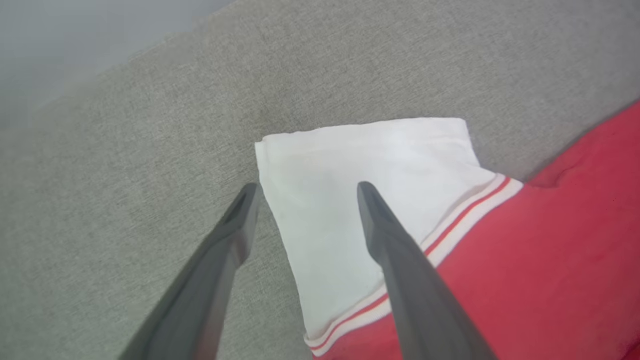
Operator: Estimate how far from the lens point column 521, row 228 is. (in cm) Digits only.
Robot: 16.1
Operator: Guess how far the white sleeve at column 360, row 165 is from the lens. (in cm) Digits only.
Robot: 15.5
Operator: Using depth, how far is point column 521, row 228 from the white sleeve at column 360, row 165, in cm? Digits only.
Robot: 11.9
